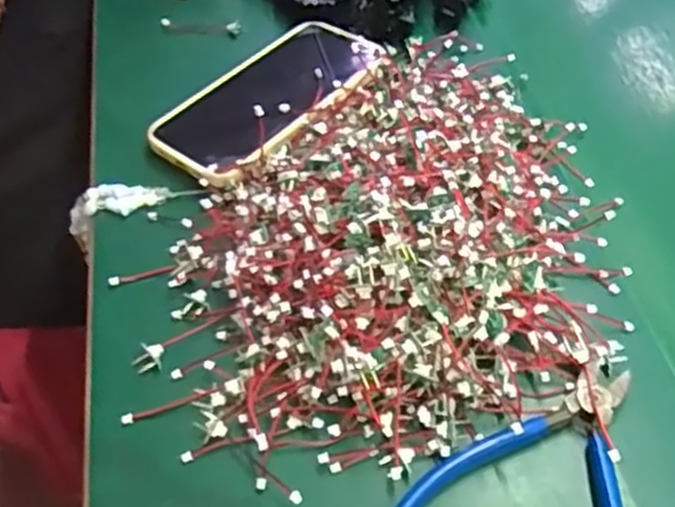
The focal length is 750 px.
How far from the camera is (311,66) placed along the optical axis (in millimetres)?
534

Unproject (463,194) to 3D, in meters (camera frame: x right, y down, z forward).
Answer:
(0.068, -0.032, 0.406)

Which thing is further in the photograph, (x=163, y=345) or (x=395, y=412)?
(x=163, y=345)

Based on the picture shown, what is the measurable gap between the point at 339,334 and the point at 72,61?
39.5cm

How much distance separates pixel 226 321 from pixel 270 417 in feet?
0.215

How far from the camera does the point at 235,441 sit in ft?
1.200

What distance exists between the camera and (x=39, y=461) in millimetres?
1006

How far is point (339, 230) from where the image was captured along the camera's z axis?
15.35 inches

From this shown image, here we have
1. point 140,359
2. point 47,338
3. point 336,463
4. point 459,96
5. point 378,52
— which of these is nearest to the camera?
point 336,463

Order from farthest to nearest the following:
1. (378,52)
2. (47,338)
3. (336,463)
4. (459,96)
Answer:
(47,338) > (378,52) > (459,96) > (336,463)

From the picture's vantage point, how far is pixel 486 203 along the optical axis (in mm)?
408

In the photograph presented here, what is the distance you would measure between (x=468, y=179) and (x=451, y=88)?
0.096 metres

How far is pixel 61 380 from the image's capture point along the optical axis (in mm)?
977

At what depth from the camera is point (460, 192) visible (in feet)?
1.326

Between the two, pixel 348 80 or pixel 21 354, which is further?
pixel 21 354

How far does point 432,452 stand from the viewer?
354 mm

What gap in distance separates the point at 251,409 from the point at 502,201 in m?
0.176

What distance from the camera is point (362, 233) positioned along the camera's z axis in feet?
1.270

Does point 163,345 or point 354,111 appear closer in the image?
point 163,345

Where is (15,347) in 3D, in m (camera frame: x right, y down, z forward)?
(-0.409, 0.120, 0.958)

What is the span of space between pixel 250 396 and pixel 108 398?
0.246 ft

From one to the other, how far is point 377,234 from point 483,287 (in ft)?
0.195

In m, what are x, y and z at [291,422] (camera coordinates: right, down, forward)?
(-0.023, 0.083, 0.367)
